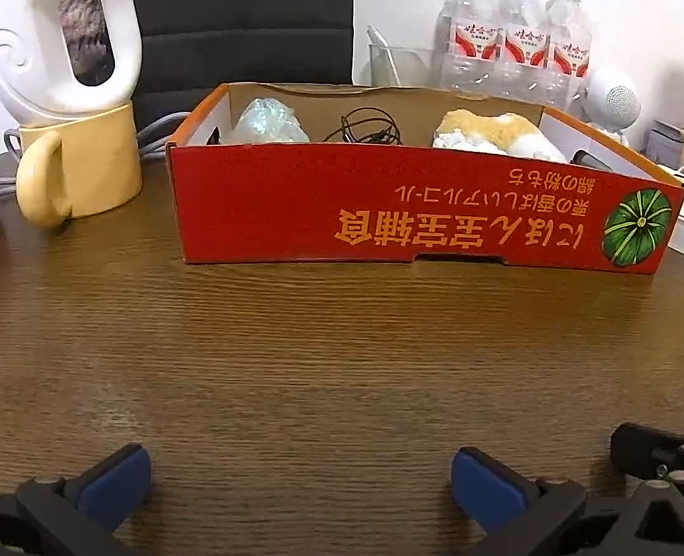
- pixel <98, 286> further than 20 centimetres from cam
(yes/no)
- Yes
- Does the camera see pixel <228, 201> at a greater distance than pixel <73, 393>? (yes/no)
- Yes
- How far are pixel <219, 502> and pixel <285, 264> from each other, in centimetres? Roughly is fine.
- 15 centimetres
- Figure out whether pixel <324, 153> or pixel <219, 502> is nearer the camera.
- Pixel <219, 502>
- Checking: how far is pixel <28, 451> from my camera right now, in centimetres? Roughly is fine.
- 14 centimetres
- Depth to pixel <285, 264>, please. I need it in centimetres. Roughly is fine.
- 26 centimetres
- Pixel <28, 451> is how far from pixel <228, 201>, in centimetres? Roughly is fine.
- 16 centimetres
